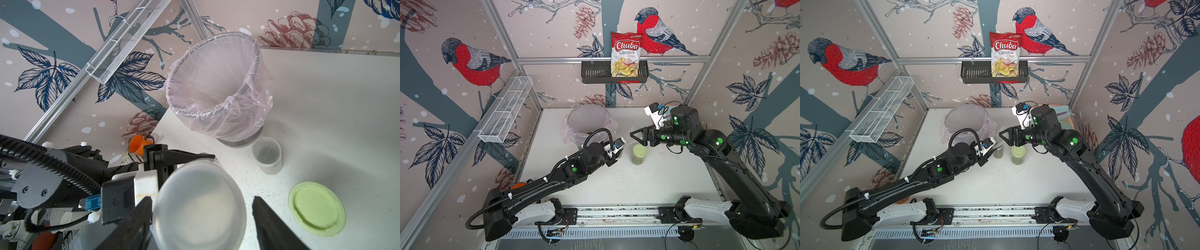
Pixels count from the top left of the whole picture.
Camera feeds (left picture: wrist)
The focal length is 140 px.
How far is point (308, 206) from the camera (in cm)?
25.5
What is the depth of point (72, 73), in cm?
52.8
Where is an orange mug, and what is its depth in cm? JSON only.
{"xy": [137, 147], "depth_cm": 66.5}
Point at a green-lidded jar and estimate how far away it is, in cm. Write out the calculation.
Position in the image: (317, 208)
Edges: (300, 226), (333, 192)
Size in pixels = sqrt((333 - 300)^2 + (226 - 192)^2) = 47 px
Real size: about 7.8 cm
Depth = focal length * real size / size in pixels = 140 * 7.8 / 47 = 23.2 cm
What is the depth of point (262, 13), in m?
0.56
